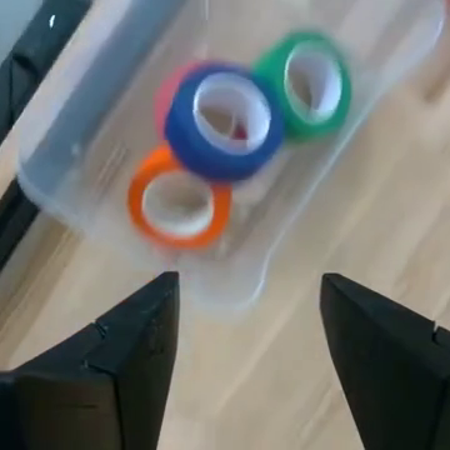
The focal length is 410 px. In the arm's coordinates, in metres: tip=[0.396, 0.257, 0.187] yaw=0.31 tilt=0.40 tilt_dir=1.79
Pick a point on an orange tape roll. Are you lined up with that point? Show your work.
Orange tape roll: at (179, 205)
Spot straight below the gripper: (221, 267)
Offset right in the image ≈ -0.029 m
Offset up in the image ≈ 0.042 m
Image right, in the arm's axes = (cos(yaw), sin(yaw)) = (cos(0.31), sin(0.31)) = (0.952, 0.305)
Image up, in the arm's axes = (-sin(yaw), cos(yaw)) = (-0.305, 0.952)
Move = offset right × image right + offset up × image up = -0.029 × (0.952, 0.305) + 0.042 × (-0.305, 0.952) = (-0.040, 0.031) m
New position = tip + move = (0.396, 0.257) + (-0.040, 0.031) = (0.356, 0.288) m
Distance to move = √((-0.040)² + 0.031²) = 0.051 m
Lined up (within 0.02 m)? 0.051 ≥ 0.02, so no
